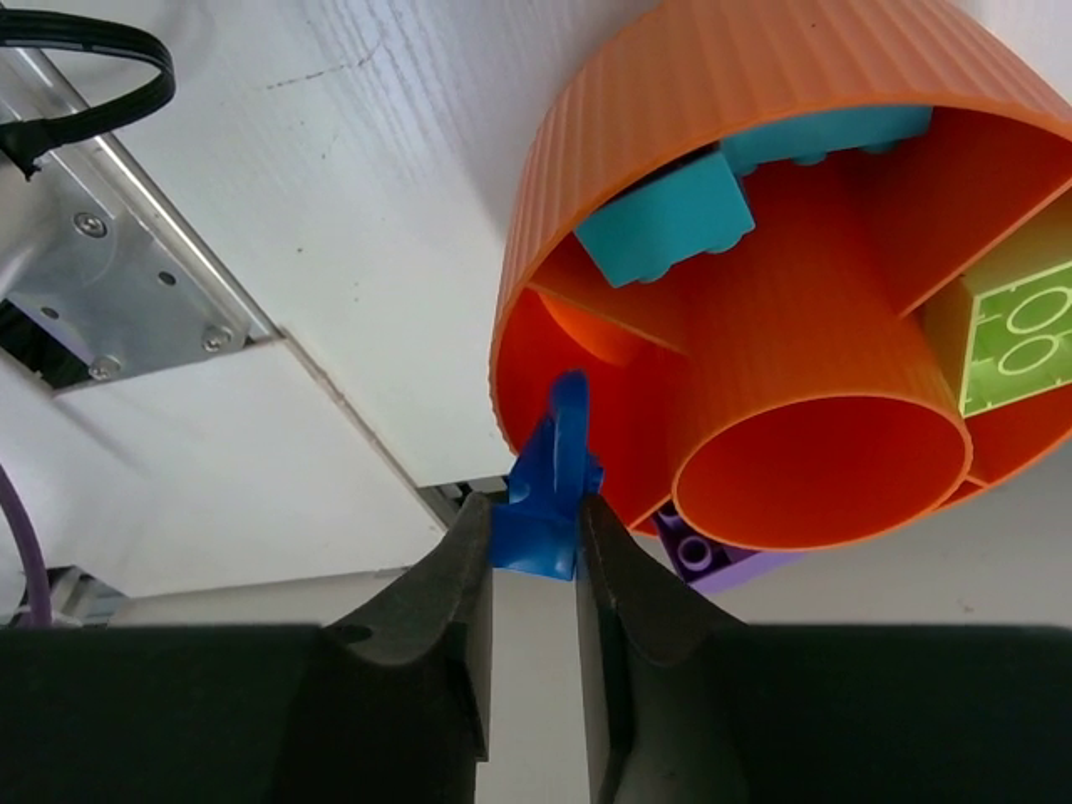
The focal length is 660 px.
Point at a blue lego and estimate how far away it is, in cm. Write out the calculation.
Position in the image: (550, 478)
Endpoints: (525, 571), (582, 373)
Size in pixels = √((582 − 525)² + (571 − 373)²) = 206 px
Actual size ≈ 4.4 cm
Distance = focal length × actual size / size in pixels = 660 × 4.4 / 206 = 14.1 cm
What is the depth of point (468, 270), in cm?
25.1
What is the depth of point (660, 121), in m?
0.119
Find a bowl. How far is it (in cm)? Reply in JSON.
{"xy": [737, 101], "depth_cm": 11.1}
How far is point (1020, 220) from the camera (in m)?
0.120
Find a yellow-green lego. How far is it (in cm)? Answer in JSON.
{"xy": [1022, 327], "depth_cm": 14.2}
